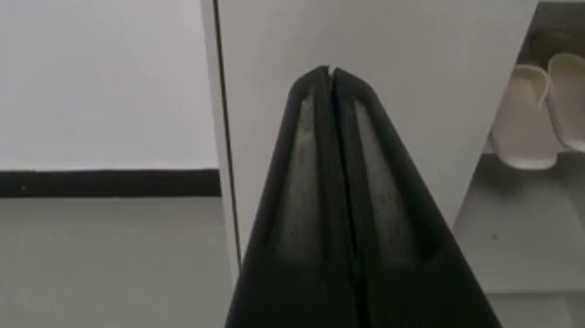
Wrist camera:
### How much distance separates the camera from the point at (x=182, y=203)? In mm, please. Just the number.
968

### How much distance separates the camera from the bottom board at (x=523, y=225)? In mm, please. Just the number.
815

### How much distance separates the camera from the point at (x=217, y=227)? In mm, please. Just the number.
937

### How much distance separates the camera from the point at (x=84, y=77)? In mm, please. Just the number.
780

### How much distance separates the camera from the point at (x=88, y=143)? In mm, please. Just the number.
882

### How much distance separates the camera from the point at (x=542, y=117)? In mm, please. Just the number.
652

